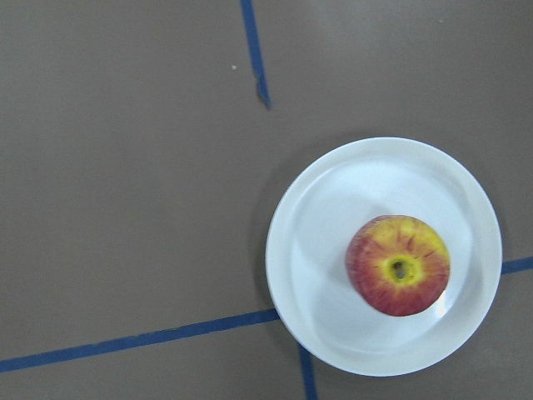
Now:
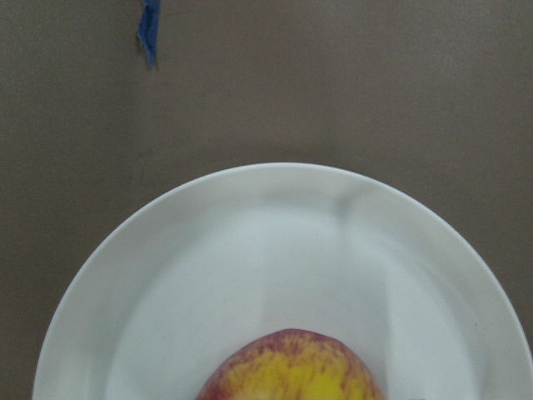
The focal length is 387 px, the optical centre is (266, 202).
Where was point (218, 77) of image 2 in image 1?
[305, 105]
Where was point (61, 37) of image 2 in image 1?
[217, 104]
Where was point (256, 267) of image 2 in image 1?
[352, 196]
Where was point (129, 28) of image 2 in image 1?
[252, 90]
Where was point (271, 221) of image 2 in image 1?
[353, 171]
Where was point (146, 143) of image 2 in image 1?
[278, 149]
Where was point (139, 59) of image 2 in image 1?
[262, 106]
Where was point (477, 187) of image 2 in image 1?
[449, 129]
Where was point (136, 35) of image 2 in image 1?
[257, 93]
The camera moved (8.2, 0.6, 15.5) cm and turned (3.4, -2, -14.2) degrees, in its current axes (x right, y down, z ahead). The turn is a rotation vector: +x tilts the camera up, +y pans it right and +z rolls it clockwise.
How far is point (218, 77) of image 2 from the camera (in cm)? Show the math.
Same point in image 1: (305, 105)
Lens distortion: small
Corrected for the turn = (305, 105) rotated by (-3.4, 2, 14.2) degrees = (338, 142)
Disparity in x = 338 - 218 = 120 px
Pixels from centre = 338 - 266 = 72 px
Depth = (focal length * move right - pixels from centre * move ahead) / disparity = (387 * 8.2 - 72 * 15.5) / 120 = (3173.4 - 1116) / 120 = 2057.4 / 120 = 17.1 cm
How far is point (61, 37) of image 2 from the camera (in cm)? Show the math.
Same point in image 1: (217, 104)
Lens distortion: small
Corrected for the turn = (217, 104) rotated by (-3.4, 2, 14.2) degrees = (253, 121)
Disparity in x = 253 - 61 = 192 px
Pixels from centre = 253 - 266 = -13 px
Depth = (focal length * move right - pixels from centre * move ahead) / disparity = (387 * 8.2 - (-13) * 15.5) / 192 = (3173.4 - (-201.5)) / 192 = 3374.9 / 192 = 17.6 cm
